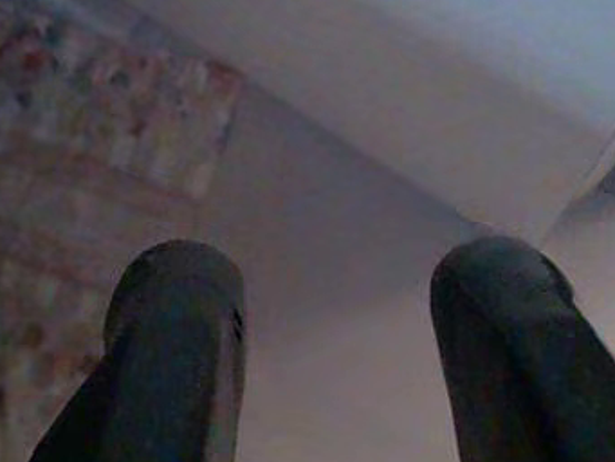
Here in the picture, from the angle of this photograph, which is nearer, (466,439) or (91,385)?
(91,385)

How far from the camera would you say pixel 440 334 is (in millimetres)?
105

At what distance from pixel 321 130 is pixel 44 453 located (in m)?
0.642

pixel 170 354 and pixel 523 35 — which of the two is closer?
pixel 170 354

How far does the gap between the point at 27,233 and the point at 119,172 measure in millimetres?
120

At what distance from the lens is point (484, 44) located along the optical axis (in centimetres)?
24.1

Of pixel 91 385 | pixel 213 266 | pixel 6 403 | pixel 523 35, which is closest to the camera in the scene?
pixel 91 385

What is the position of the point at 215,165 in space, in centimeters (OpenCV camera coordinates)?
(-9.1, -6.4, 71.5)

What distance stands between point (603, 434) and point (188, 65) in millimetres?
717

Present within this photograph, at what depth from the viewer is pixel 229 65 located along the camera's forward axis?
720mm

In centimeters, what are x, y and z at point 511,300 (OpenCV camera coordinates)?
(2.2, 0.8, 8.0)

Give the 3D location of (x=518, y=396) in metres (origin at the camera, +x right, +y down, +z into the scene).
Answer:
(0.020, 0.016, 0.069)

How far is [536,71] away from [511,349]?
0.180 metres

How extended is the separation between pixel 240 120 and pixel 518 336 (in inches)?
26.01

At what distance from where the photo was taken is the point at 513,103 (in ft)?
0.912

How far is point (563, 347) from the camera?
0.070 metres

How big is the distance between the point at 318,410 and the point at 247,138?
10.56 inches

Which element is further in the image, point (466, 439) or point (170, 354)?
point (466, 439)

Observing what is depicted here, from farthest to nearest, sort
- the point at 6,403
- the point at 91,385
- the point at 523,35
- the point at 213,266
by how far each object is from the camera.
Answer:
the point at 6,403 → the point at 523,35 → the point at 213,266 → the point at 91,385

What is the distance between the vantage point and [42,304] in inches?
28.91

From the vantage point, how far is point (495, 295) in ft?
0.274

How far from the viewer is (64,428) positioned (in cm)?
6.5

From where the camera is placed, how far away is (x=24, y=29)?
31.43 inches
